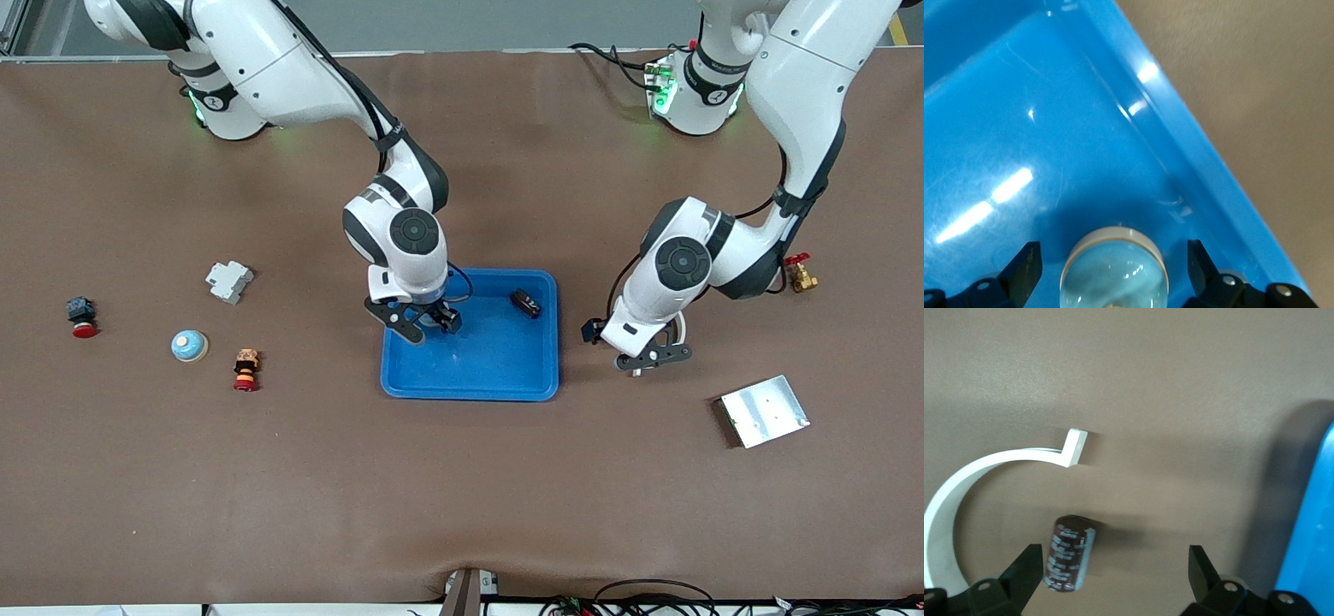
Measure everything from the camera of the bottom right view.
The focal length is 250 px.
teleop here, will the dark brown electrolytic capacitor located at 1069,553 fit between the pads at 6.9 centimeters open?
yes
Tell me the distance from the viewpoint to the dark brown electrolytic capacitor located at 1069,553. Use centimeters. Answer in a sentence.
Along the camera's viewing axis, the dark brown electrolytic capacitor located at 1069,553 is 16.7 centimeters out.
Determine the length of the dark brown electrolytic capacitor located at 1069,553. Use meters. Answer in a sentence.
Tip to tip, the dark brown electrolytic capacitor located at 1069,553 measures about 0.053 meters.
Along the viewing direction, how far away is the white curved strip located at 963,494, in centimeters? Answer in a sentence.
Seen from the camera, the white curved strip located at 963,494 lies at a depth of 18.6 centimeters.
